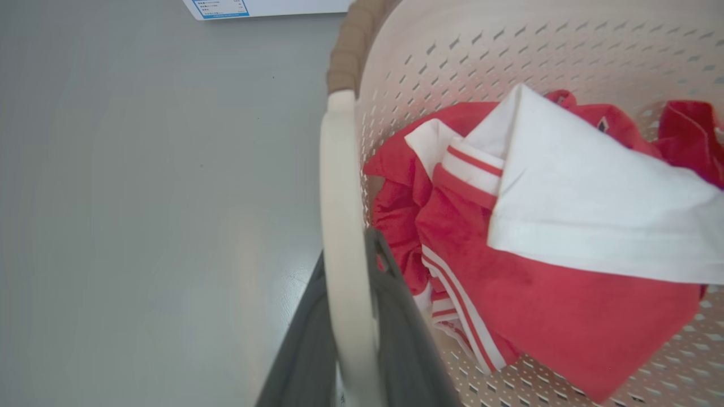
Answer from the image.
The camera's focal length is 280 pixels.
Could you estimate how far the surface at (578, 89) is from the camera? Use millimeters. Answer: approximately 201 mm
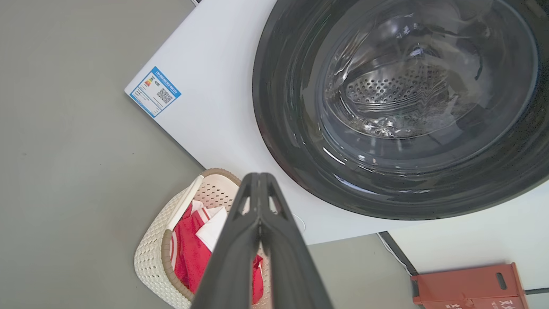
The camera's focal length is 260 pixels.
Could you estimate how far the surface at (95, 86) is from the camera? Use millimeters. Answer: approximately 524 mm
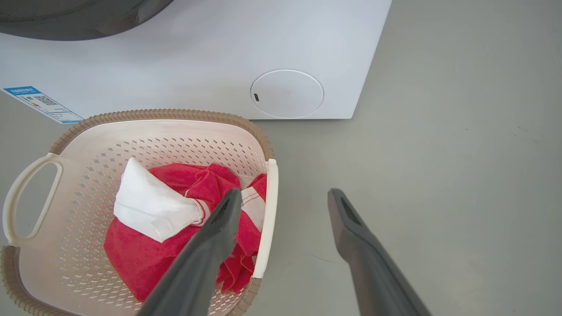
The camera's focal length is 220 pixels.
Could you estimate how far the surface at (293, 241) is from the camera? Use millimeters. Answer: approximately 333 mm
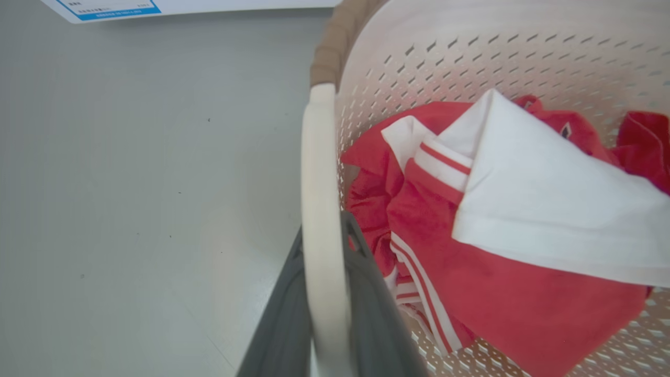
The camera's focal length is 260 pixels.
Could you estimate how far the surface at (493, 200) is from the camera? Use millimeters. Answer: approximately 131 mm
